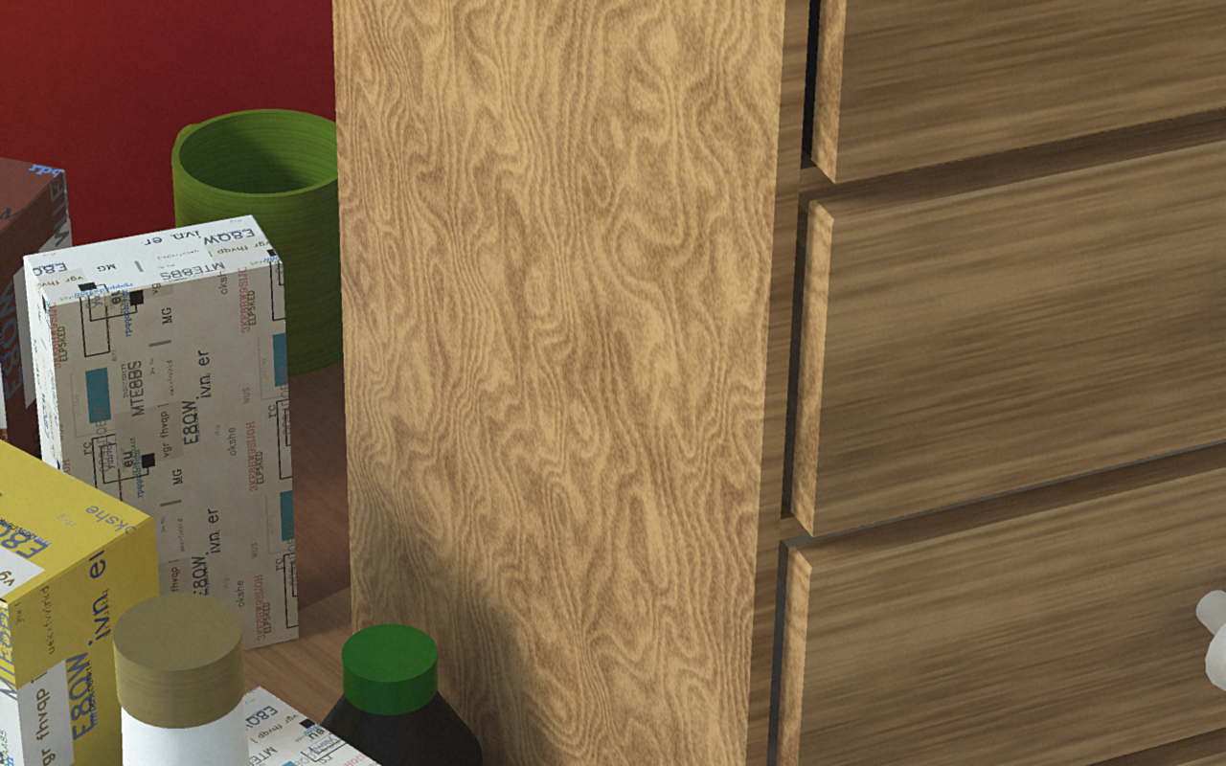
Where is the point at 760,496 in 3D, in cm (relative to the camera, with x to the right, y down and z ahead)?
(3.6, 2.8, 78.4)

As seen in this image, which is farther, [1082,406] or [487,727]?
[487,727]

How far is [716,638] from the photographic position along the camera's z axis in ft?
2.722

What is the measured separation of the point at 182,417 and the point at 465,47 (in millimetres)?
293

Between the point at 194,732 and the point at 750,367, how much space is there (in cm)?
15.7

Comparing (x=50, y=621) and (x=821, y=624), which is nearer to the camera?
(x=821, y=624)

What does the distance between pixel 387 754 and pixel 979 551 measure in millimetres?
266

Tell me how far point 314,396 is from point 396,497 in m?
0.313

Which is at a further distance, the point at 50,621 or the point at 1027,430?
the point at 50,621

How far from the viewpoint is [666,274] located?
81.2 cm

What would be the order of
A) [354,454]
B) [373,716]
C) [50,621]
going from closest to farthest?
[50,621], [373,716], [354,454]

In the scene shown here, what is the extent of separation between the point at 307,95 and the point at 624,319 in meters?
0.704

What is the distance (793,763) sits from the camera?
82.3 centimetres

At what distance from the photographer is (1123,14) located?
73.8 cm

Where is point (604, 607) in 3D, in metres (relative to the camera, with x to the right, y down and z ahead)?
(-0.002, 0.063, 0.906)

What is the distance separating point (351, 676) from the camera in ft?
3.280

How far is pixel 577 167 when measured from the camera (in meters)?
0.856

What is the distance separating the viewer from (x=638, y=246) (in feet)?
2.709

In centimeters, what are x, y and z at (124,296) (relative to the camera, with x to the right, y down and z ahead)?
(-17.2, -3.1, 113.2)

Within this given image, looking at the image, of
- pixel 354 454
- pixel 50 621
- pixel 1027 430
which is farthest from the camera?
pixel 354 454

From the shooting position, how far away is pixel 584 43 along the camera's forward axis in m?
0.832

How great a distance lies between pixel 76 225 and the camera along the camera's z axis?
1.474 m

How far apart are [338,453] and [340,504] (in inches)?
1.47
